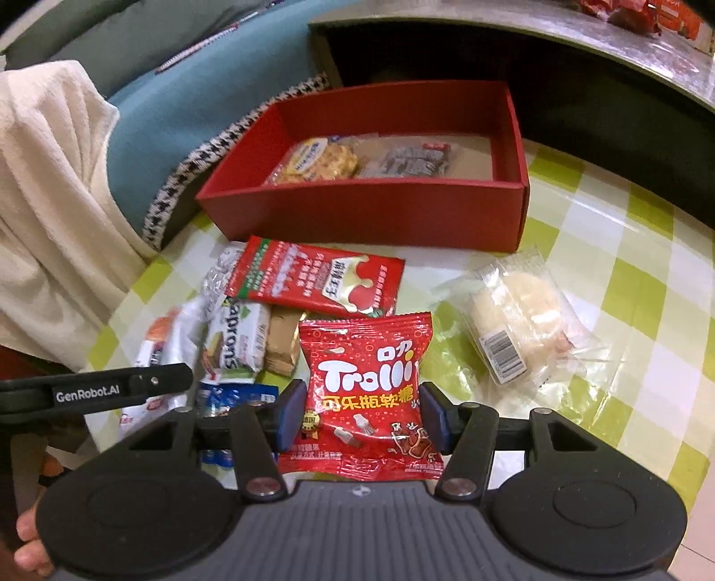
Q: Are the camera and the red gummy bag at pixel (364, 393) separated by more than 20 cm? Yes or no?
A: no
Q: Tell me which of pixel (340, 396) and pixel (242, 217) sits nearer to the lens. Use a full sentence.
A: Looking at pixel (340, 396) and pixel (242, 217), what sits nearer the lens is pixel (340, 396).
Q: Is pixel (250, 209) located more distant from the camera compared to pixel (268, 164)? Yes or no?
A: no
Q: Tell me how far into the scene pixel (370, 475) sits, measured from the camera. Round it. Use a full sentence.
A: Pixel (370, 475) lies at roughly 12 cm from the camera.
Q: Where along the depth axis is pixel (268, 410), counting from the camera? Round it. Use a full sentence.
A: Pixel (268, 410) lies at roughly 10 cm from the camera.
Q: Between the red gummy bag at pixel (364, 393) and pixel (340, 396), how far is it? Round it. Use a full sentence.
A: From pixel (340, 396) to the red gummy bag at pixel (364, 393) it is 1 cm.
